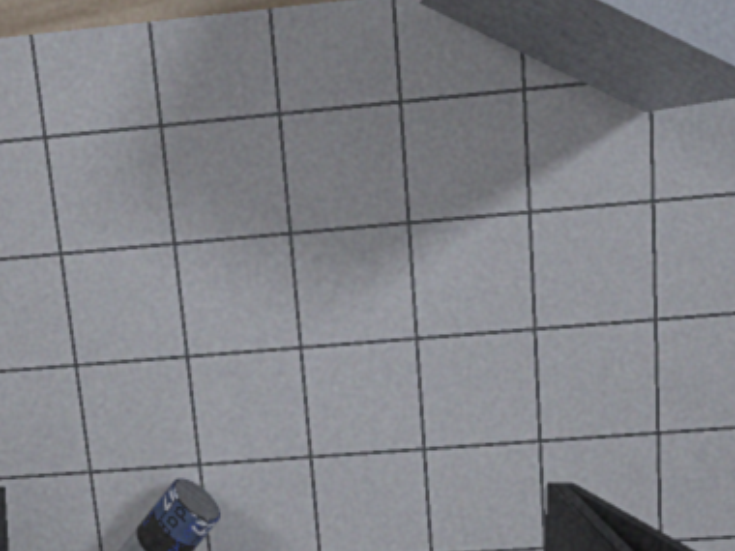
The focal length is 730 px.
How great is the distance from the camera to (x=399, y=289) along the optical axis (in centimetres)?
17.5

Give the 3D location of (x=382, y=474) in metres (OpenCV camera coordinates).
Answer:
(0.003, 0.049, 0.182)

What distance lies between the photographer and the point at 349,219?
0.171m

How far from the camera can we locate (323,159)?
0.169 m

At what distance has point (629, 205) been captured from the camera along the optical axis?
0.577ft

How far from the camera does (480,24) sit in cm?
16.1

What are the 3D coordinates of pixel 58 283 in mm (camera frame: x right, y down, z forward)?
(-75, 2, 168)

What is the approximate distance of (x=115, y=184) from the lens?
0.166 metres

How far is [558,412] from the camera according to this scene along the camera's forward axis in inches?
7.18

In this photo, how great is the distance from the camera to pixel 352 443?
0.180 meters

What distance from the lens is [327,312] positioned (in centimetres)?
17.4

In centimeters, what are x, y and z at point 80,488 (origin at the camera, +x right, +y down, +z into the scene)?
(-7.2, 5.4, 17.7)
